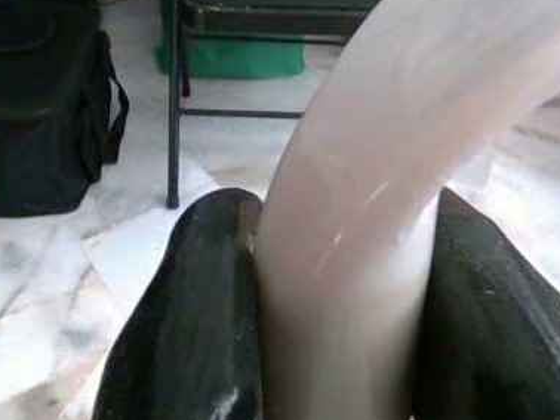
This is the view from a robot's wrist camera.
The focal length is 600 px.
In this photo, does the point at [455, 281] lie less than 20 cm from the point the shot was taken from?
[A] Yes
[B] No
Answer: A
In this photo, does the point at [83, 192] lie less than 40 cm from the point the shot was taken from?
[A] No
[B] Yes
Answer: A
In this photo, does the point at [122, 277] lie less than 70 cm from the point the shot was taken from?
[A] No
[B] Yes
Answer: A
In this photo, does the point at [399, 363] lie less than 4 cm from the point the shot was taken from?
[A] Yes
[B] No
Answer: B
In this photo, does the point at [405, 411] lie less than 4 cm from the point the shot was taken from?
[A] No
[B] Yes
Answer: A
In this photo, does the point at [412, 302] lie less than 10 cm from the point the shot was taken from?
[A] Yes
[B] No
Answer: A
